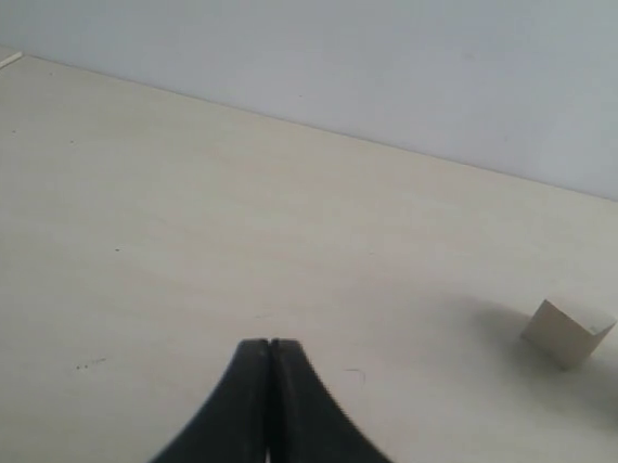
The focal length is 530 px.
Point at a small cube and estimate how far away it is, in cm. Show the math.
Location: (569, 331)
Endpoints: (548, 353), (584, 306)
Size in the image = √((584 − 548)² + (353 − 306)²) = 59 px
True size ≈ 4.4 cm
Depth = focal length × true size ÷ size in the image = 530 × 4.4 ÷ 59 = 39.5 cm
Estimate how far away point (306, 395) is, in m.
0.091
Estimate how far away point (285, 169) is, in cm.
57.3
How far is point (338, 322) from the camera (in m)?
0.396
